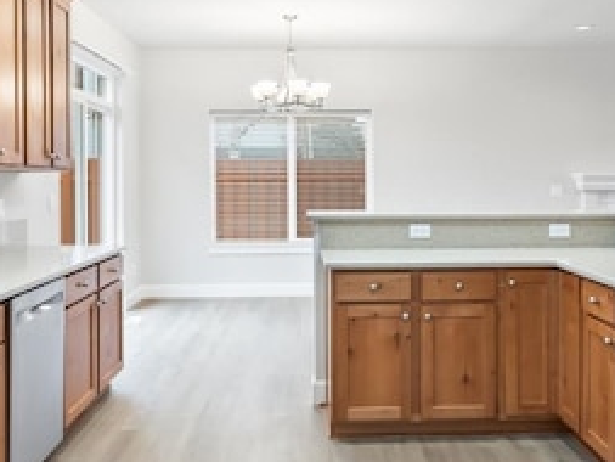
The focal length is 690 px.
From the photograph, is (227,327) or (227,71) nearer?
(227,327)

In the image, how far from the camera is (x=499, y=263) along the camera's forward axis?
11.2 feet

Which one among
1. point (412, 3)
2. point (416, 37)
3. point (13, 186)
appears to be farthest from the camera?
point (416, 37)

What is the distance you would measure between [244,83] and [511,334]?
4.91 m

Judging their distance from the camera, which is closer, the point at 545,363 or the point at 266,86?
the point at 545,363

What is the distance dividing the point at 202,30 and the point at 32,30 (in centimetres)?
304

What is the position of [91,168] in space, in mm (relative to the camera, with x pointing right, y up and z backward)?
(-1948, 587, -6438)

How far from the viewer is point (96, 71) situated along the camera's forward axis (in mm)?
6290

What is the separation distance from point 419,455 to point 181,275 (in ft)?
15.7

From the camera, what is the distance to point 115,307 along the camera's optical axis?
4.38 meters

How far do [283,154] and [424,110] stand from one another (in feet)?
5.44

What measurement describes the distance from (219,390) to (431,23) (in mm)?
3804

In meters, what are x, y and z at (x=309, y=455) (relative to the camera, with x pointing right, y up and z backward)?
(0.03, -1.06, -3.41)

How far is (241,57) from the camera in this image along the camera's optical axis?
295 inches

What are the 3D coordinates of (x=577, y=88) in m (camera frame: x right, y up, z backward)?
(3.09, 1.63, -7.58)

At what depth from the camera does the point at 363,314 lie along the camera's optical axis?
3.47 metres

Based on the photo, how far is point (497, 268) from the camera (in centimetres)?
342

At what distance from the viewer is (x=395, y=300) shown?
345 cm

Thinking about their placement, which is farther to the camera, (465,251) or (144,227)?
(144,227)

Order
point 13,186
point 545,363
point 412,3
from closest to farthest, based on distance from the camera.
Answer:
point 545,363 → point 13,186 → point 412,3

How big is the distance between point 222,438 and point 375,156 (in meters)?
4.58

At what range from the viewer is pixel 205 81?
24.7 ft

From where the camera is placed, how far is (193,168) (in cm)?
764
